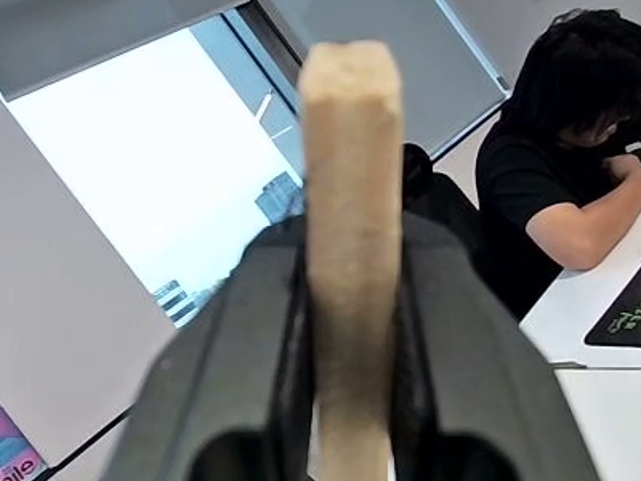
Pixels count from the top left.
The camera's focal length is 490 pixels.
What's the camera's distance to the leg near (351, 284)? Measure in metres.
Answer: ~0.071 m
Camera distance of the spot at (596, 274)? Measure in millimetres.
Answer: ~799 mm
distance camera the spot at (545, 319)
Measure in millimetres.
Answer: ~785 mm
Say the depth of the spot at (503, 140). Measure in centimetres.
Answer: ~101.0 cm
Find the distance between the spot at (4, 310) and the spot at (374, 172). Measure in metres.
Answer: ~1.735 m
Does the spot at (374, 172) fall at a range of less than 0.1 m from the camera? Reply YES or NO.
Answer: YES
